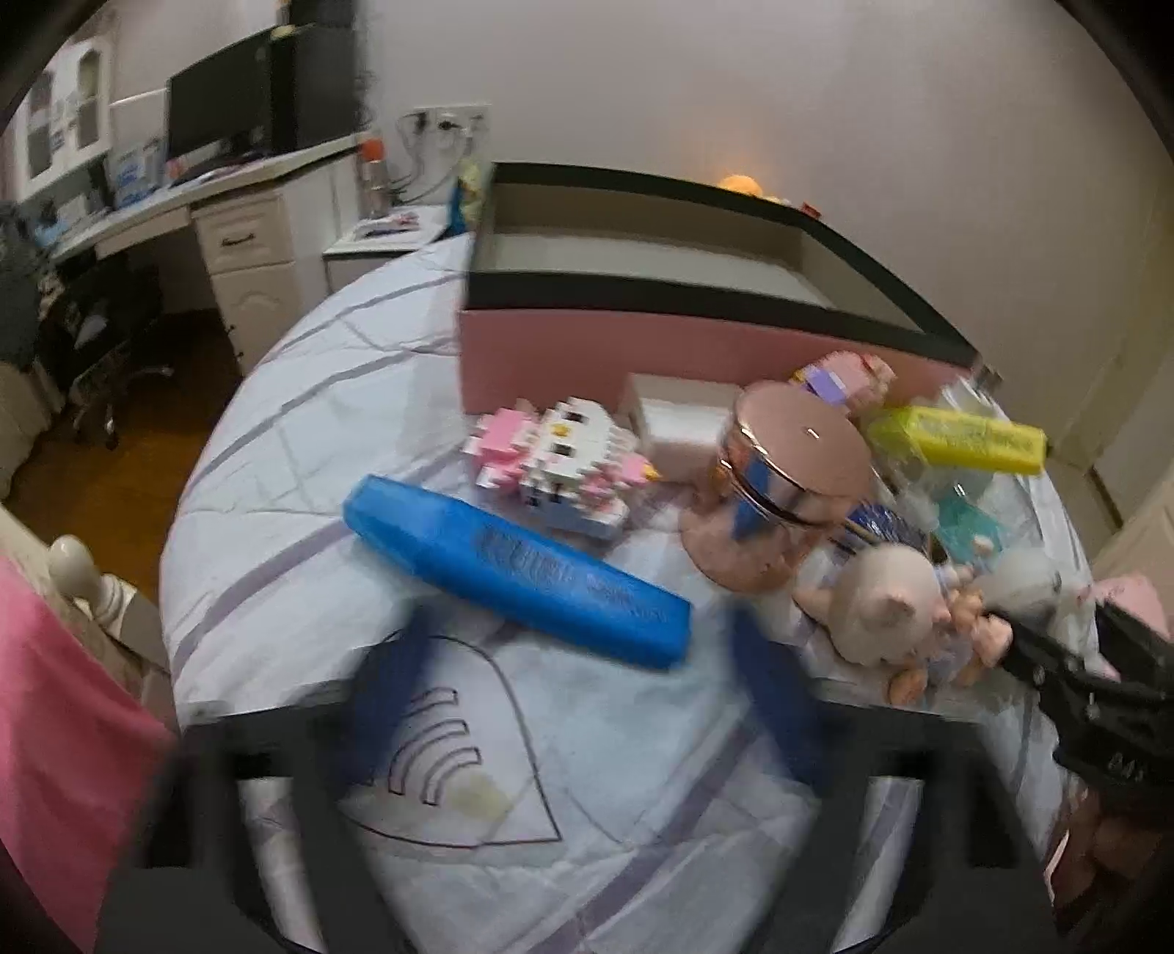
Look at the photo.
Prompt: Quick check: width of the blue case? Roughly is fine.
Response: Around 0.02 metres.

